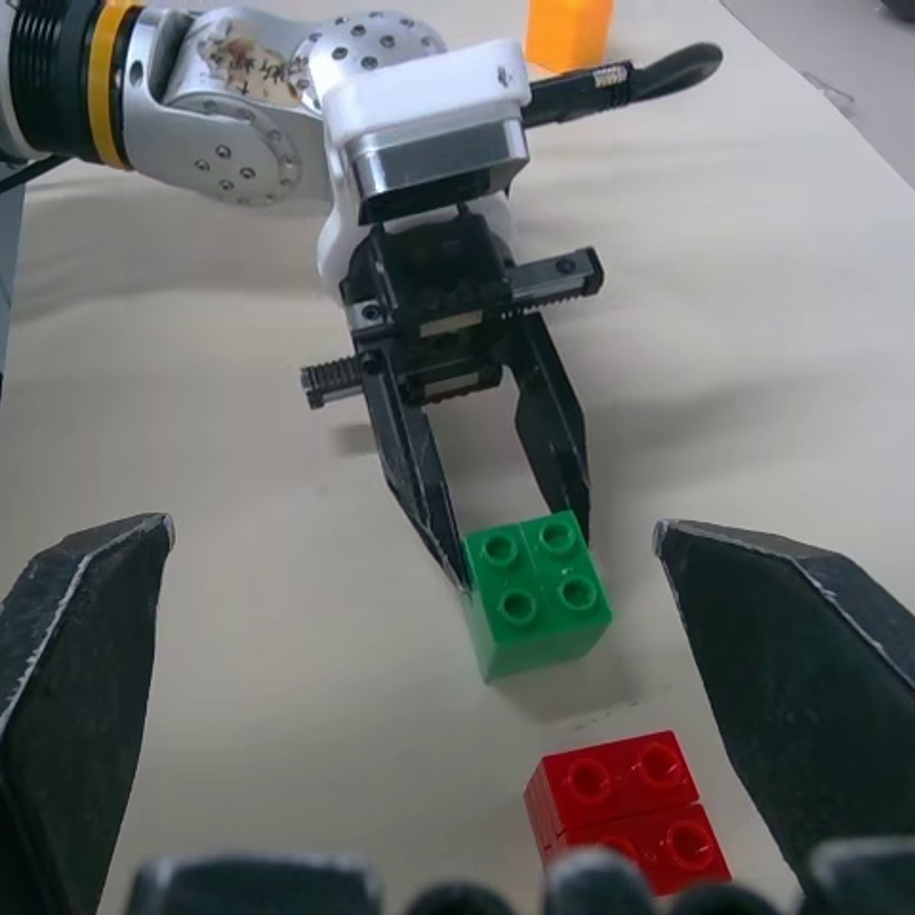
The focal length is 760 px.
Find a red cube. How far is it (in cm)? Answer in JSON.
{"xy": [626, 811], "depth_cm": 15.9}
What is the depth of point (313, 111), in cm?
24.8
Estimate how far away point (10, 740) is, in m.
0.058
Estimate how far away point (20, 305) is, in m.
0.307
